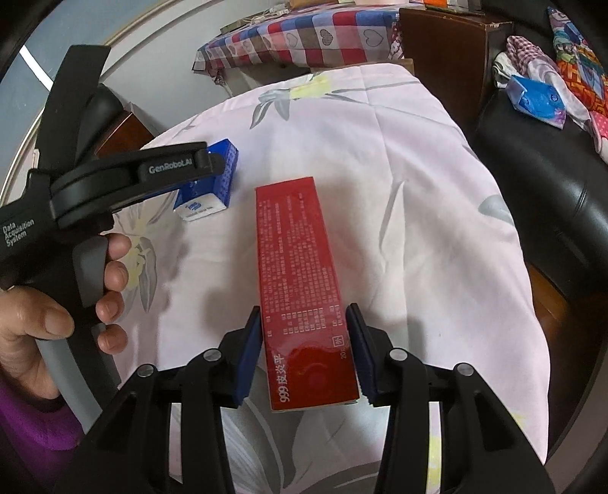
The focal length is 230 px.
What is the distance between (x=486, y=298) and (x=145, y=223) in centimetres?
33.3

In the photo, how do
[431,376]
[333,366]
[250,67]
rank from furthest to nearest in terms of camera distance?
1. [250,67]
2. [333,366]
3. [431,376]

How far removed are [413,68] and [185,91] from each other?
1451mm

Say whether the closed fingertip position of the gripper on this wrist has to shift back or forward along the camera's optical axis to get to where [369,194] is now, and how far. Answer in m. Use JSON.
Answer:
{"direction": "forward", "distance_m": 0.024}

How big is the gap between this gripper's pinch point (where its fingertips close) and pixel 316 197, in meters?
0.07

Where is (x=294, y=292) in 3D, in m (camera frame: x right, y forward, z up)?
(-0.005, 0.115, -0.021)

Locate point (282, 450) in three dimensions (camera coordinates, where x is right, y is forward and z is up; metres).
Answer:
(-0.014, 0.100, -0.118)

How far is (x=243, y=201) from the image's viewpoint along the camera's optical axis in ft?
0.62

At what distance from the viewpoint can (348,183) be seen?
6.40 inches

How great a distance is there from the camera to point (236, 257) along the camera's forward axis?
16.9cm

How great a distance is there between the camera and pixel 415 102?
171 millimetres

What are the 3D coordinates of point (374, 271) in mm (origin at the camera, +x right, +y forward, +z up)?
(39, 128, -11)

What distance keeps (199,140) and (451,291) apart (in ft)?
1.06

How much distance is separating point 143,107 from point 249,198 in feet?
4.76

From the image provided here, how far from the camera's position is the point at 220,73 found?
3.476 ft

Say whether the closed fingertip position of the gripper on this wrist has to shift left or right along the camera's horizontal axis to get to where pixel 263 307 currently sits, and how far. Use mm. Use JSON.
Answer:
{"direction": "left", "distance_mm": 22}

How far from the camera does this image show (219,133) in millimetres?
255

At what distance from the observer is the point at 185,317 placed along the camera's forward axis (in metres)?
0.16

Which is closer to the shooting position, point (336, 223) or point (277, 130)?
point (336, 223)

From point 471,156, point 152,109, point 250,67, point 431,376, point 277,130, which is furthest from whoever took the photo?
point 152,109

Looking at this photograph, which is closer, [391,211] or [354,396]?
[354,396]

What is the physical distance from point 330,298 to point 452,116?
1.643 ft

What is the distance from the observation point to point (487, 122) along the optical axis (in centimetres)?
30.0

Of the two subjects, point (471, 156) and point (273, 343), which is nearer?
point (273, 343)

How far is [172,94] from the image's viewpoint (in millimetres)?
1026

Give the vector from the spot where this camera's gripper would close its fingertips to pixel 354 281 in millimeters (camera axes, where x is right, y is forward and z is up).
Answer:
(27, 1, 19)

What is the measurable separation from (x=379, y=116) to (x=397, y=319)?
16.7cm
